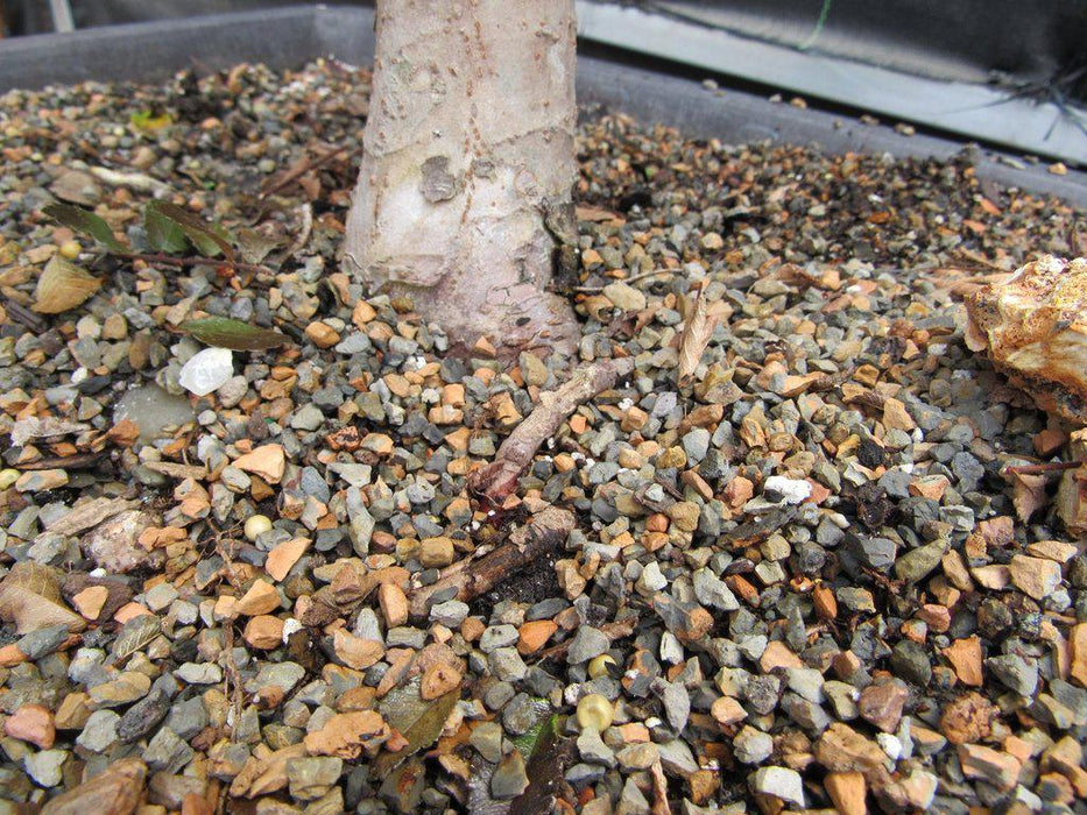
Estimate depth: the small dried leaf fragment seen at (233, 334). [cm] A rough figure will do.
24 centimetres.
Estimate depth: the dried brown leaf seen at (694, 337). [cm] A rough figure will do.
24 centimetres.
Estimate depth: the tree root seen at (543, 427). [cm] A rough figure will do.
23 centimetres.
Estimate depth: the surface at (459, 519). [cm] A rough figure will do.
22 centimetres.
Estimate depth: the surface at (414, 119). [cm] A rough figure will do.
24 centimetres.
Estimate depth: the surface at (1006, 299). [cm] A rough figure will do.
21 centimetres.
